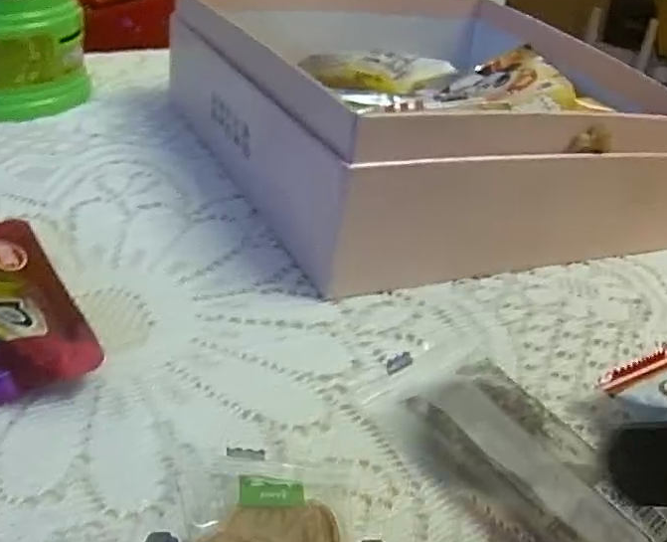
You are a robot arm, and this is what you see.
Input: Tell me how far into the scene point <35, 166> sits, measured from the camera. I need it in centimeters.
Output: Maybe 30.5 centimeters.
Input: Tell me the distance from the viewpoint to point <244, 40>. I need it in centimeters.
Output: Looks like 28.2 centimeters.
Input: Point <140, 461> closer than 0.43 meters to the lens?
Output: Yes
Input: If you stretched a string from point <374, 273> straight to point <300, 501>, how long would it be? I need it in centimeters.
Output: That's roughly 10.8 centimeters.
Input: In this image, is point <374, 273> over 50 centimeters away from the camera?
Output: No
